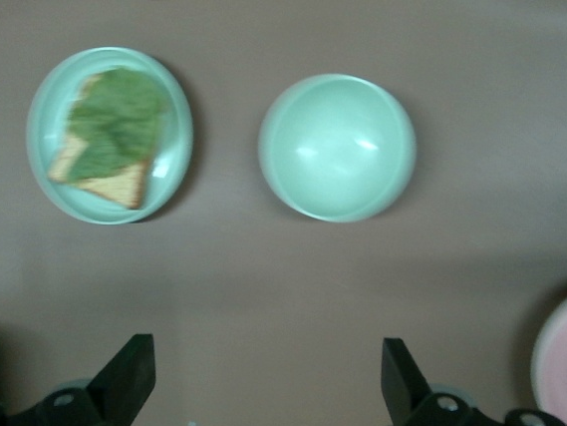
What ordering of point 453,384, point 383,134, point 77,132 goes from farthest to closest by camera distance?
point 77,132
point 453,384
point 383,134

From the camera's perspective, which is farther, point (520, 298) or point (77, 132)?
point (77, 132)

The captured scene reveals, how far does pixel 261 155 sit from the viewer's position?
0.42 meters

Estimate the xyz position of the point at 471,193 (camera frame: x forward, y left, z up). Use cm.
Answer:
(38.2, -19.0, 2.0)

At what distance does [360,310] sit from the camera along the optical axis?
1.353 feet

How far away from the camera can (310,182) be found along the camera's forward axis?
396 mm

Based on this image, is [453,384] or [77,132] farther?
[77,132]

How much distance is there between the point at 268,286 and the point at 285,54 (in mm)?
254

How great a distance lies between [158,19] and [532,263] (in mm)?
479

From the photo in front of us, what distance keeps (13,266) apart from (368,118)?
47.5 cm

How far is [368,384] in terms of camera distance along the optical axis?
1.360 ft

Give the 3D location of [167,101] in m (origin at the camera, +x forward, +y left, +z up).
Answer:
(0.422, 0.125, 0.122)

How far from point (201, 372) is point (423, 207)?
12.33 inches

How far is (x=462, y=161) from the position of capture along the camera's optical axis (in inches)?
15.04

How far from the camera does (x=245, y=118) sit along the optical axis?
16.79 inches

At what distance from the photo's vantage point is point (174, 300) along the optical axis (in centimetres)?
45.6

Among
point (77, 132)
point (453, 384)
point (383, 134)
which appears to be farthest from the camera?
point (77, 132)

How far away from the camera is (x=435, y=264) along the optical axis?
393 millimetres

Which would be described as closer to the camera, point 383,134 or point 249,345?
point 383,134

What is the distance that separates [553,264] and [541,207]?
0.192 feet

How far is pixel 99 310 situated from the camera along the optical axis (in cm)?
47.8

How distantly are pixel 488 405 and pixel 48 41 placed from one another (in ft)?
2.13

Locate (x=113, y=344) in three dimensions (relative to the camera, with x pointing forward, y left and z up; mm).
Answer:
(476, 209, -161)
